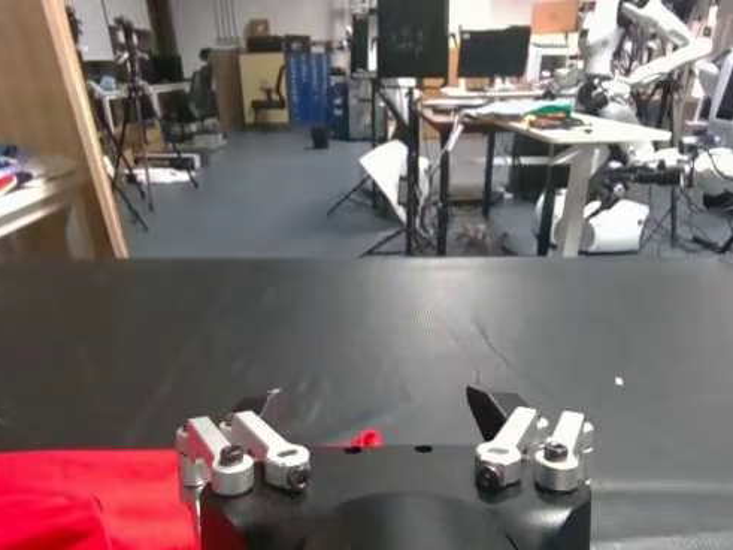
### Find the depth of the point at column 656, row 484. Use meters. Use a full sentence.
The point at column 656, row 484 is at a depth of 0.289 meters.

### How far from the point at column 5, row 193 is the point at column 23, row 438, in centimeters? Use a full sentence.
The distance separating the point at column 23, row 438 and the point at column 5, row 193 is roughly 84.3 centimeters.

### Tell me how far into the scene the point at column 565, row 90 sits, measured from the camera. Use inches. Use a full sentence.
In this image, the depth of the point at column 565, row 90 is roughly 108.9 inches.

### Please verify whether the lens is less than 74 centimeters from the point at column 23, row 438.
Yep.

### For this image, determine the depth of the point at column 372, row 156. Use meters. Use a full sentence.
Seen from the camera, the point at column 372, row 156 lies at a depth of 3.268 meters.

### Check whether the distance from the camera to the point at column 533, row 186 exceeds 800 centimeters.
Nope.

